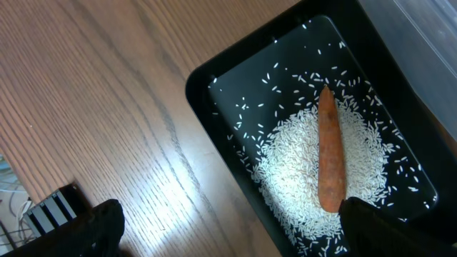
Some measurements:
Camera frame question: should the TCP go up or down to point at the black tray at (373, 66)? up
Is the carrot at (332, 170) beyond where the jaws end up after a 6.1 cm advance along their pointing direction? yes
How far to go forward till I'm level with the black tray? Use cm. approximately 17.2 cm
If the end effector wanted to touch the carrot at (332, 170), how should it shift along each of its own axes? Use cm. right: 10.3 cm, then down: 6.8 cm, then forward: 12.0 cm
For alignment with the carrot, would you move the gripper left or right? right
